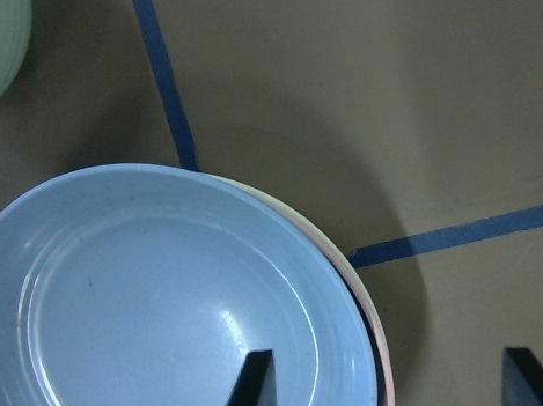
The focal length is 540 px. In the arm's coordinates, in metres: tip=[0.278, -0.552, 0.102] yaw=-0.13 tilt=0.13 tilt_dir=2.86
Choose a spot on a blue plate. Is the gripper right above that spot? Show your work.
Blue plate: at (148, 319)
Going straight down, the gripper lands at: (401, 281)
Error right in the picture ≈ -0.128 m
Error up in the picture ≈ -0.019 m
Picture right, in the arm's axes = (cos(yaw), sin(yaw)) = (cos(-0.13), sin(-0.13)) = (0.992, -0.130)
Picture up, in the arm's axes = (-sin(yaw), cos(yaw)) = (0.130, 0.992)
Move = error right × picture right + error up × picture up = -0.128 × (0.992, -0.130) + (-0.019) × (0.130, 0.992) = (-0.129, -0.002) m
Target = tip + move = (0.278, -0.552) + (-0.129, -0.002) = (0.149, -0.554) m
Length of the move = √((-0.129)² + (-0.002)²) = 0.129 m
Lined up (within 0.02 m)? 0.129 ≥ 0.02, so no
